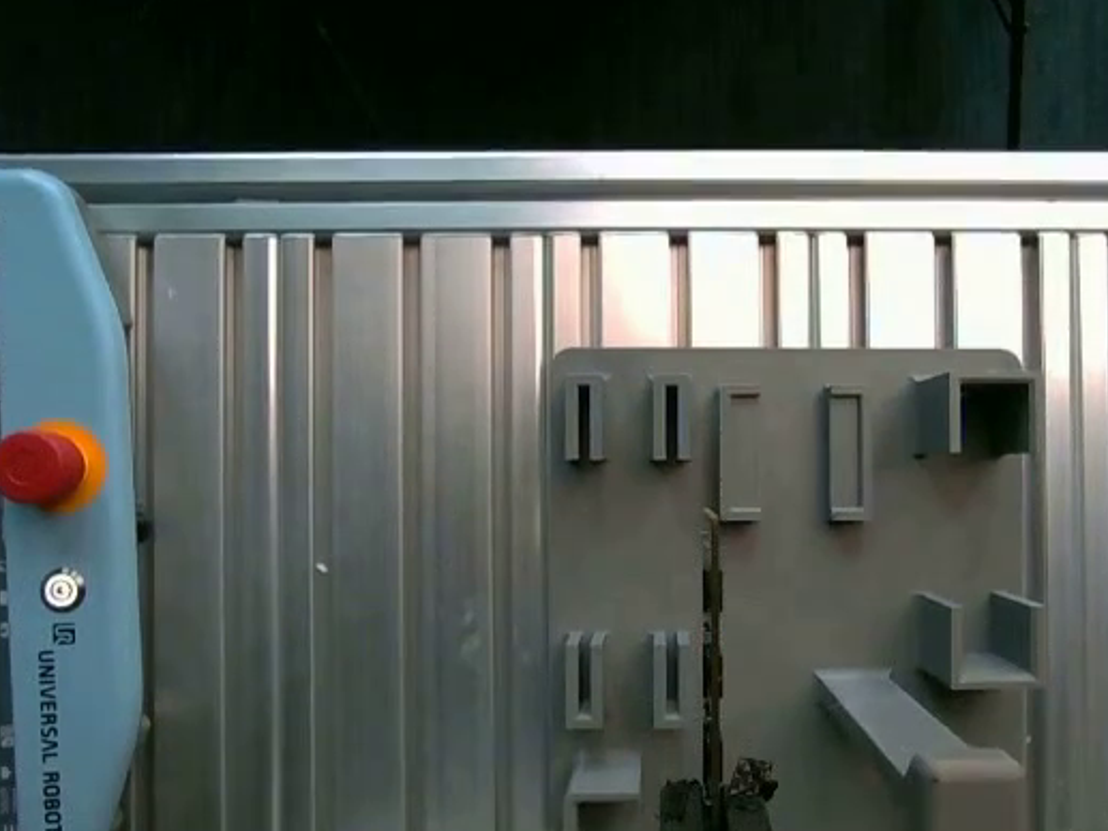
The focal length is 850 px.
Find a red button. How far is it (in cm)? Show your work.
Position in the image: (37, 463)
Opposite edges: (37, 431), (37, 504)
Span in pixels = 504 - 431 = 73 px
Physical span: about 2.8 cm
Distance from the camera = focal length * physical span / span in pixels = 850 * 2.8 / 73 = 32.6 cm
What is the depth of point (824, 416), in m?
0.367
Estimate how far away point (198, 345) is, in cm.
37.0
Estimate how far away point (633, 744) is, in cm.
36.7
